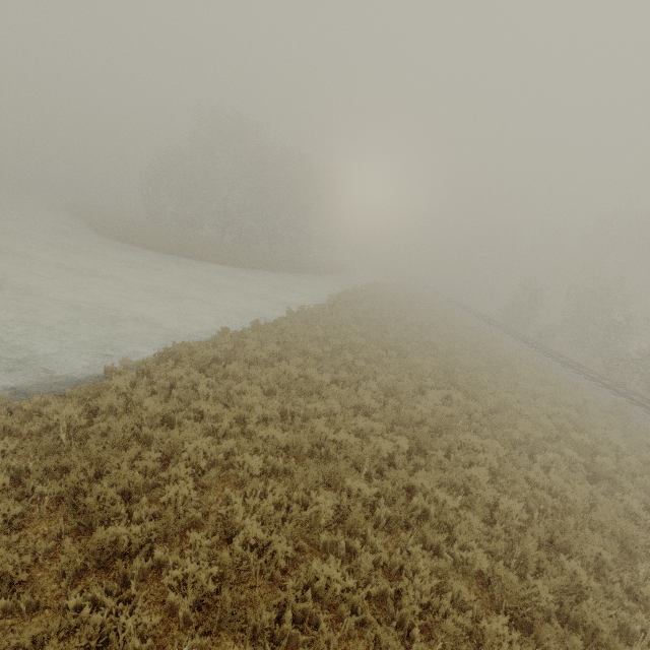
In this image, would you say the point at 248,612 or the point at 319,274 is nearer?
the point at 248,612

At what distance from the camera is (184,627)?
4113 millimetres

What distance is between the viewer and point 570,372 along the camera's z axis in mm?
20531

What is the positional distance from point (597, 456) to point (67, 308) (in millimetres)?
20231

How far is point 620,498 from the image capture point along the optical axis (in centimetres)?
854

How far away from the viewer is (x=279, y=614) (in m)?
4.42

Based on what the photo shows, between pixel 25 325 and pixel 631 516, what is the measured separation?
1896 centimetres

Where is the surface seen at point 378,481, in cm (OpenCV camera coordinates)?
(117, 344, 713)

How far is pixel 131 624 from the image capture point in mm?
3582

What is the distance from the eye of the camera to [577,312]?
3075 centimetres

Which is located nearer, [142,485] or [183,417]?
[142,485]

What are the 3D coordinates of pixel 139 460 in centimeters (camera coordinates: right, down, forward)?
(-368, 269, 646)

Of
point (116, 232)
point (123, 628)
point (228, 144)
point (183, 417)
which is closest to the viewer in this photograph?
point (123, 628)

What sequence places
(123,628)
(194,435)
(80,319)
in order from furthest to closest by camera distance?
(80,319) → (194,435) → (123,628)

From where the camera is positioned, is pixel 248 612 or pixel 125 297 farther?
pixel 125 297

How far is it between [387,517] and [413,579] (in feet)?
3.85

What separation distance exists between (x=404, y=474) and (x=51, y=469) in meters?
6.64

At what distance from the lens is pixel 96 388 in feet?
24.7

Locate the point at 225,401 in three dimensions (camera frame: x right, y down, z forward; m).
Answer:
(-2.76, 2.13, 9.05)

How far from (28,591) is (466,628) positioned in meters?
5.86

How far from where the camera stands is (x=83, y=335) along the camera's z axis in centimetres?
1147

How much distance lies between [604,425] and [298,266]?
33.6m
